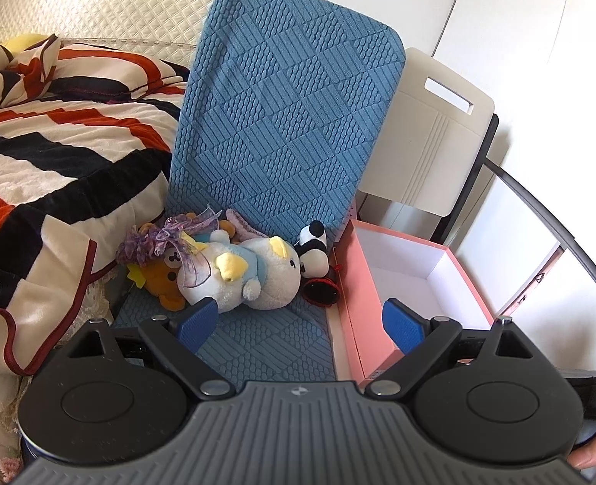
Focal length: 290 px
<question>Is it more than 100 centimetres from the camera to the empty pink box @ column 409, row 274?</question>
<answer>no</answer>
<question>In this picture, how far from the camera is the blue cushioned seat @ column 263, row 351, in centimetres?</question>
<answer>39.7 centimetres</answer>
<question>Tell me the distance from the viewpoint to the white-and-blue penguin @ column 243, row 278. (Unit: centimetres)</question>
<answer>40.9 centimetres</answer>
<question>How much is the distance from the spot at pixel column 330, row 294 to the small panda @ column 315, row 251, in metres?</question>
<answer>0.088 metres</answer>
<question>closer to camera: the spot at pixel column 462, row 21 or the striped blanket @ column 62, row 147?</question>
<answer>the striped blanket @ column 62, row 147</answer>
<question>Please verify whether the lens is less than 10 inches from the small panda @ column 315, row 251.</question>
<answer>no</answer>
